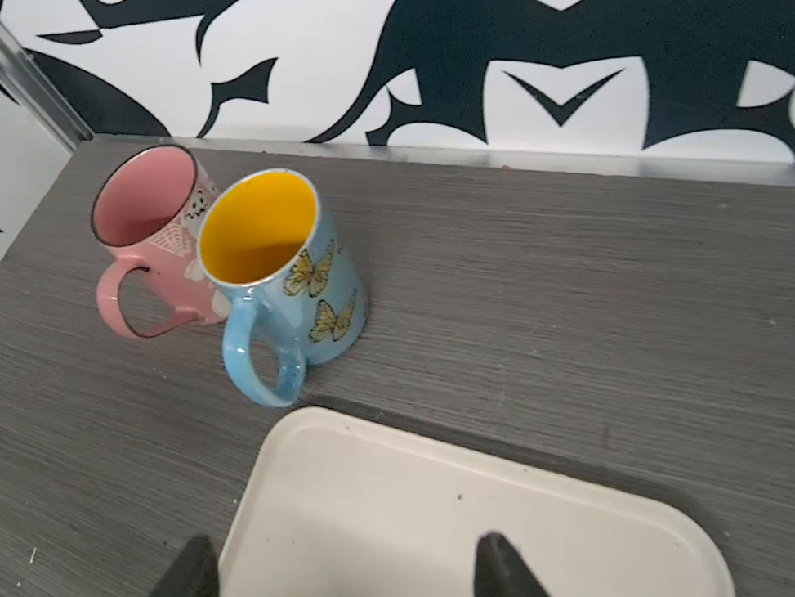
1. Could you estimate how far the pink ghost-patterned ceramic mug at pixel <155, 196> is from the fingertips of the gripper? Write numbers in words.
thirty-seven centimetres
